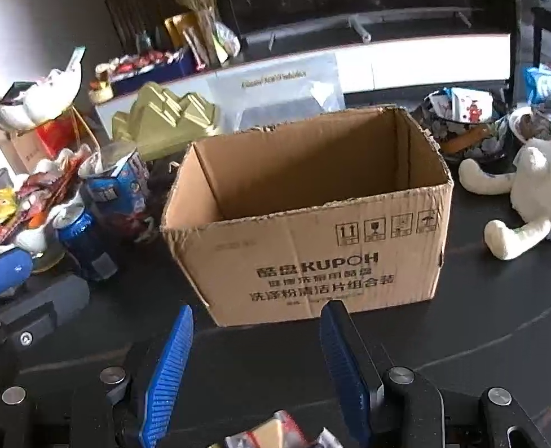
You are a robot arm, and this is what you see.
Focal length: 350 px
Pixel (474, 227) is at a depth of 15.3 in.
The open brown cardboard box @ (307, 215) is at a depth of 9.9 in.
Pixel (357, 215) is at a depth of 9.8 in.
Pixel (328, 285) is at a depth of 12.1 in.
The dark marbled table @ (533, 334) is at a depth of 10.4 in.
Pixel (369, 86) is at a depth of 53.2 in.
